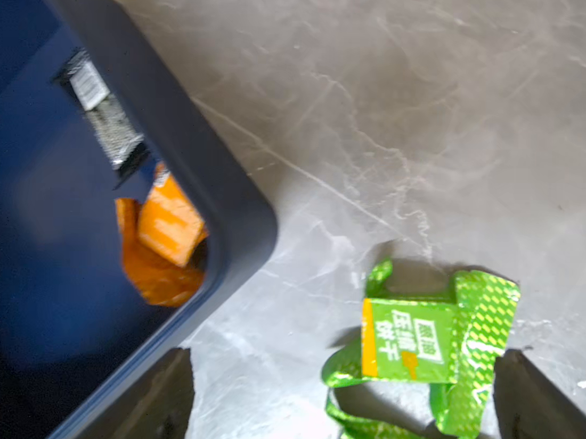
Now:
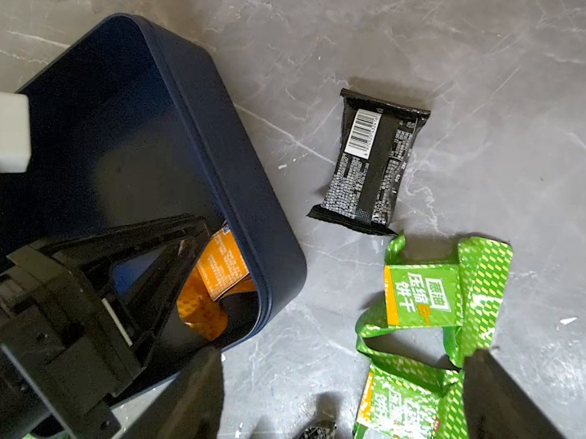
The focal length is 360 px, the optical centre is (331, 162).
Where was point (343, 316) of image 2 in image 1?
[311, 366]
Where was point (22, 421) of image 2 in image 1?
moved
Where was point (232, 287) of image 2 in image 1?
moved
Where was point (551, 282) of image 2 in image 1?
[568, 335]
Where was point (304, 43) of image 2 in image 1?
[280, 27]
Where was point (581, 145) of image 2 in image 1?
out of view
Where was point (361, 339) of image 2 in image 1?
[331, 394]
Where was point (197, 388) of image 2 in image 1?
on the gripper
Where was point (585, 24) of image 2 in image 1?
out of view
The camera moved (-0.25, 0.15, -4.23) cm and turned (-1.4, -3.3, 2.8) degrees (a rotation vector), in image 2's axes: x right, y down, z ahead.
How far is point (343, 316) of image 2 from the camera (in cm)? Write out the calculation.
Match in image 1: (311, 366)
Lens distortion: small, but non-square pixels can throw off triangulation
Estimated depth ≈ 23.0 cm
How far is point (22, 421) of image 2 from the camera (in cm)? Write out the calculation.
Match in image 1: it moved, so can't triangulate
Estimated depth ≈ 14.9 cm
